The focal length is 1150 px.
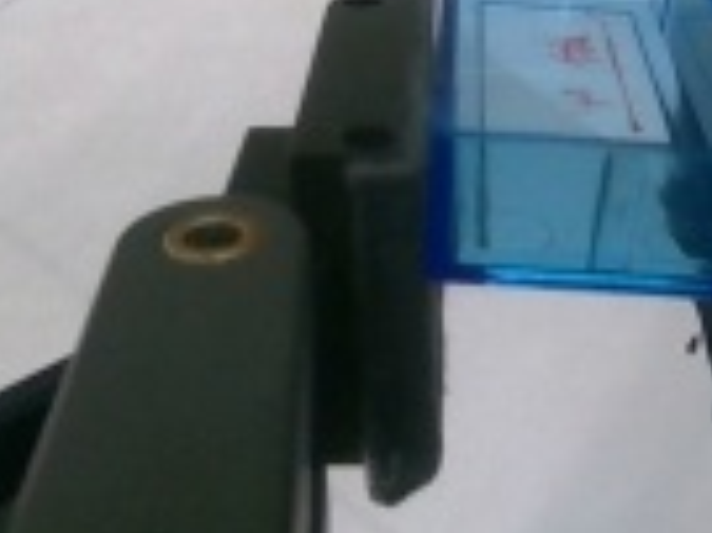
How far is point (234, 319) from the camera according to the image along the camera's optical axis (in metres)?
0.071

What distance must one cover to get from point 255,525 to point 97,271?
0.570 ft

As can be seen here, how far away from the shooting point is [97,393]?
0.064 meters

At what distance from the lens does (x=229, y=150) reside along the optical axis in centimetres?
23.7

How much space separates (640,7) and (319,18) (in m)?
0.138

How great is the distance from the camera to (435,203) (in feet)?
0.272

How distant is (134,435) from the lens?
0.061 metres

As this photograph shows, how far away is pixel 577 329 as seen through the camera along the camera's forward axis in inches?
8.83

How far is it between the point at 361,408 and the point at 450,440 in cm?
12.6

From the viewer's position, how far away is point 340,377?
88 mm

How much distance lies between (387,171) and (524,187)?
10 millimetres

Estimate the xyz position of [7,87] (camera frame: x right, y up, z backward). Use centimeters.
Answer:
(-7.0, 3.7, -23.9)

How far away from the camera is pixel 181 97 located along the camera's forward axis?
0.793ft

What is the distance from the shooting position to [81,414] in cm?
6.2

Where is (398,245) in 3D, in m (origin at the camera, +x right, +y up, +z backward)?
(0.003, 0.002, -0.083)

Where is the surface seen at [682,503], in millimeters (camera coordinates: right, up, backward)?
(61, -44, -210)
